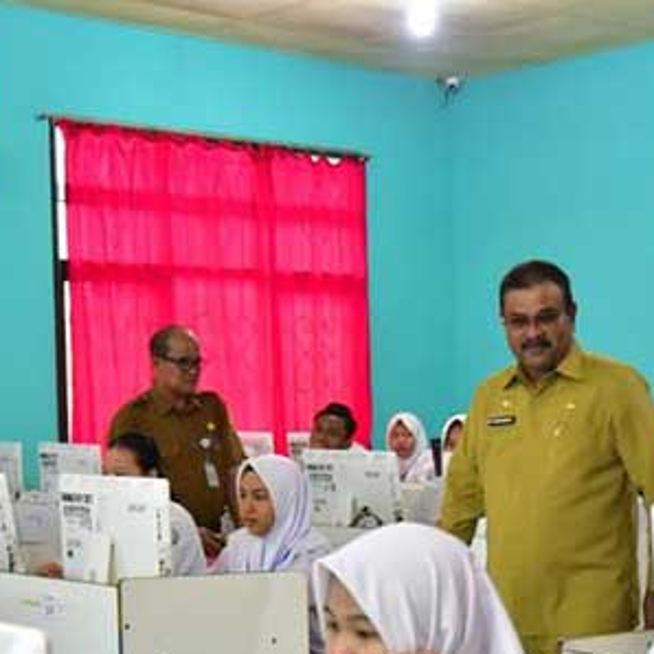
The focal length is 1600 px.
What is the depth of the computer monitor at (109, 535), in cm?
412.1
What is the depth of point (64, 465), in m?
6.869
